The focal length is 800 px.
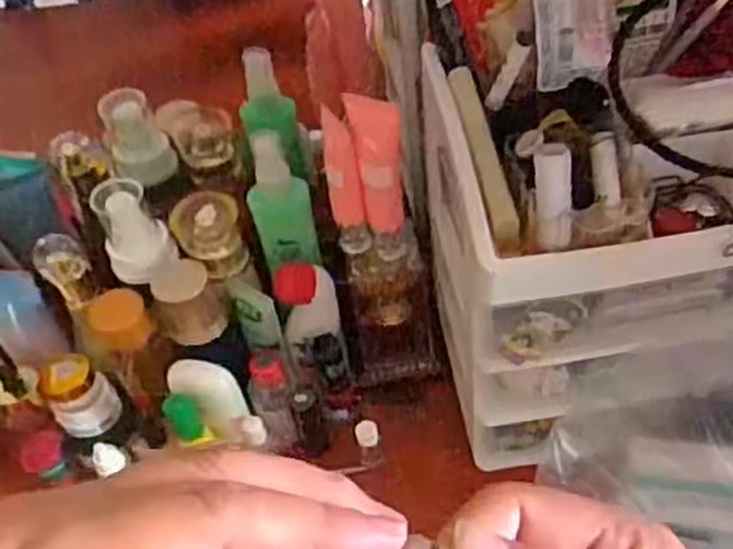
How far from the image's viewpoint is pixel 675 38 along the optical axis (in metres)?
0.476

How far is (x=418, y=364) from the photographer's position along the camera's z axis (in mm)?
664

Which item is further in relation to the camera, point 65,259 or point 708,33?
point 65,259

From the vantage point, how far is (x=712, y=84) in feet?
1.457

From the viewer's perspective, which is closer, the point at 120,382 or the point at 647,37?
the point at 647,37

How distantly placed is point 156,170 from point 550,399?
34.9 cm

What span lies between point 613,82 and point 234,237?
28.1 cm

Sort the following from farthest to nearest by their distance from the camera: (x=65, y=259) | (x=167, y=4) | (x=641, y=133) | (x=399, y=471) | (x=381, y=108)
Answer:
(x=167, y=4) > (x=399, y=471) > (x=65, y=259) > (x=381, y=108) > (x=641, y=133)

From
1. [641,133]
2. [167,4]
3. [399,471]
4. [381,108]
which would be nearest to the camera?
[641,133]

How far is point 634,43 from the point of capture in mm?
490

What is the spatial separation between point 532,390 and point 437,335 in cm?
14.8

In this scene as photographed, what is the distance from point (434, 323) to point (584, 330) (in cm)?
19.4

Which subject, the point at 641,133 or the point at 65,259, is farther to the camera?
the point at 65,259

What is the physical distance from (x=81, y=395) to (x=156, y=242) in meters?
0.121

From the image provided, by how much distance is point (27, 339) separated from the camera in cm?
63.1

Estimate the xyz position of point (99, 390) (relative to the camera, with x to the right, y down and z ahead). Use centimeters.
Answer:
(-18.4, 8.3, 59.8)

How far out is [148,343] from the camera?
0.583 metres

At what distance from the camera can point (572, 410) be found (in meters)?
0.520

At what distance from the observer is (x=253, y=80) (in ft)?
2.021

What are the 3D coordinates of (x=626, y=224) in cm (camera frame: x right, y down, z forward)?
(14.5, -2.8, 43.2)

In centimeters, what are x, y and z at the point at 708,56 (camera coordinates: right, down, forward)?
(20.7, -13.1, 46.4)

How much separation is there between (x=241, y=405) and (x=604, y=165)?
299 mm

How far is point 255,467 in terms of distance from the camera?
0.195 metres
